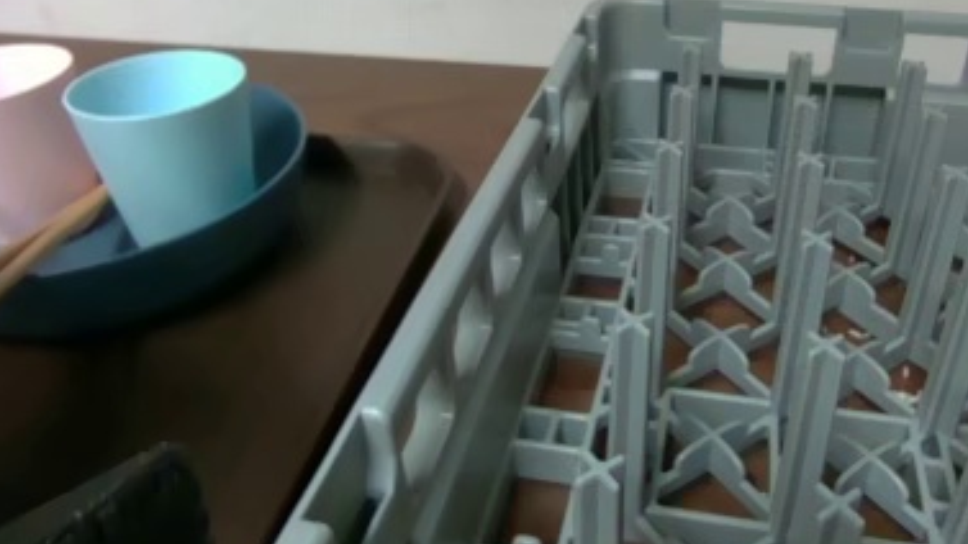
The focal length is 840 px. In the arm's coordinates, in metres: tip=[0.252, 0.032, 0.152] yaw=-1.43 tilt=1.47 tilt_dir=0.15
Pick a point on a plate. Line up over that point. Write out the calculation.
Plate: at (86, 278)
Spot straight below the gripper: below the image
Offset right in the image: about -0.205 m
Offset up in the image: about 0.204 m
Image right, in the arm's axes = (cos(yaw), sin(yaw)) = (cos(-1.43), sin(-1.43)) = (0.140, -0.990)
Image up, in the arm's axes = (-sin(yaw), cos(yaw)) = (0.990, 0.140)
Move = offset right * image right + offset up * image up = -0.205 * (0.140, -0.990) + 0.204 * (0.990, 0.140) = (0.173, 0.232) m
Goal = tip + move = (0.252, 0.032) + (0.173, 0.232) = (0.425, 0.264) m
Length of the move = sqrt(0.173^2 + 0.232^2) = 0.289 m
Lined up before the move (within 0.02 m)? 0.289 >= 0.02, so no
